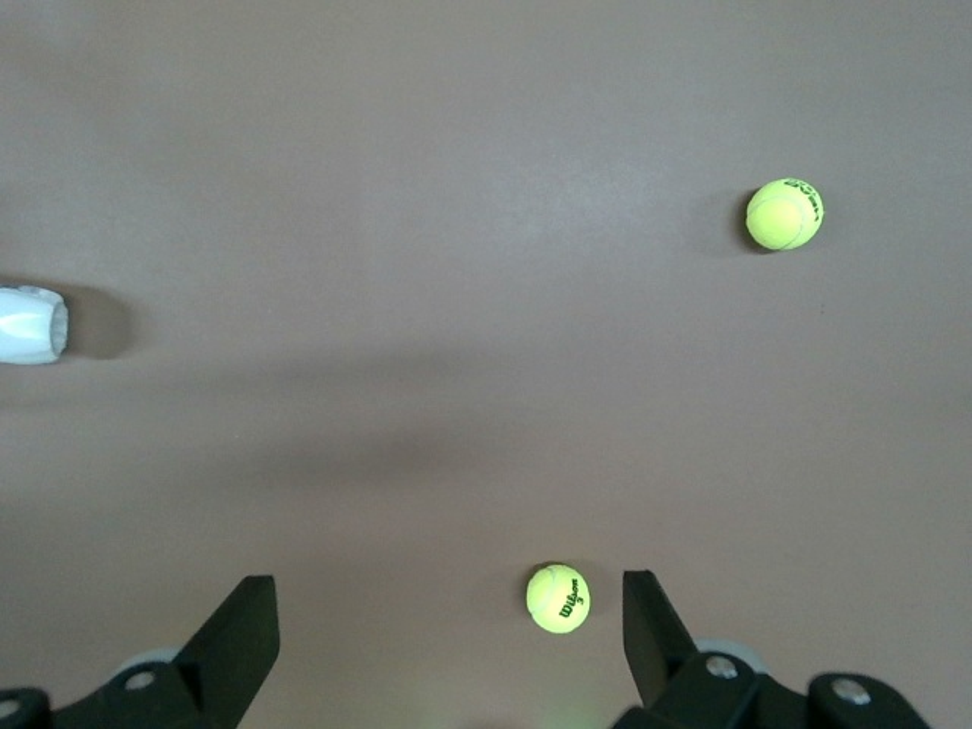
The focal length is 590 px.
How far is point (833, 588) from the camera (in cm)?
66.4
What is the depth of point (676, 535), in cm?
65.3
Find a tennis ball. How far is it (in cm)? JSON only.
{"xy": [556, 597], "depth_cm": 60.2}
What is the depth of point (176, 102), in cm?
57.5
